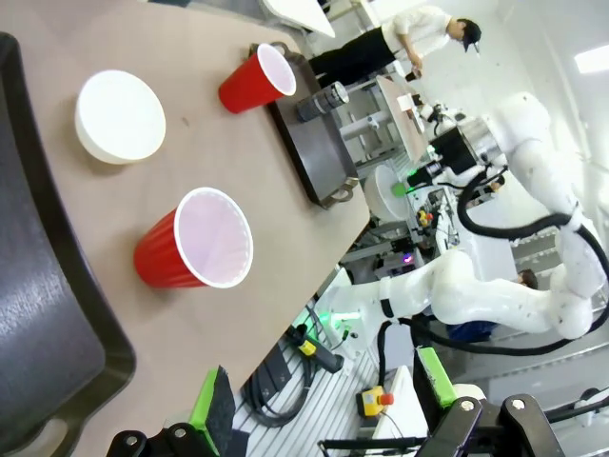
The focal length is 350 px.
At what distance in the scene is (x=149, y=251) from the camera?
1.091 ft

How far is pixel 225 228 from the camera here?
35.9 cm

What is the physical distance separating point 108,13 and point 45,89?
193mm

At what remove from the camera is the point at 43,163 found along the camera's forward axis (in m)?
0.26

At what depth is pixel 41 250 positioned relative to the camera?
0.870 ft

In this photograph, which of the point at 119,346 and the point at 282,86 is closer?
the point at 119,346

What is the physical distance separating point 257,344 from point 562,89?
395.6 cm

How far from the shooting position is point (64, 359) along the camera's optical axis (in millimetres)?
256

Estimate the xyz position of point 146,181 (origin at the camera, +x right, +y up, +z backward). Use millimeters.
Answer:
(-193, 70, -411)

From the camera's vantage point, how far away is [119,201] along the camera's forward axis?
36.9cm

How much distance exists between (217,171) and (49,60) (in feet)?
1.01

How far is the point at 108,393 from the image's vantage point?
0.27m

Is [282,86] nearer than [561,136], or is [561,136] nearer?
[282,86]

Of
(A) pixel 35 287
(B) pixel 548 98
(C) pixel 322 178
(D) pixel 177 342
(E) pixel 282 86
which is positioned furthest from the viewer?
(B) pixel 548 98

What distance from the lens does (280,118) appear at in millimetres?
675

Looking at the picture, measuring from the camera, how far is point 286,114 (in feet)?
2.30

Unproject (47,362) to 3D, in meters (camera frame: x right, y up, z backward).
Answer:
(-0.225, -0.114, -0.238)

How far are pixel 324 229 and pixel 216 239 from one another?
1.424 feet

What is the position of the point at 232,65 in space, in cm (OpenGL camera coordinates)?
(-12.9, 34.2, -62.8)

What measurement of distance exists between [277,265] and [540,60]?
3821mm

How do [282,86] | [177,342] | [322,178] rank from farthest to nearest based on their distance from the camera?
[322,178] > [282,86] > [177,342]

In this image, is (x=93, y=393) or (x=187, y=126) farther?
(x=187, y=126)

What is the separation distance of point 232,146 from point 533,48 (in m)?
3.78
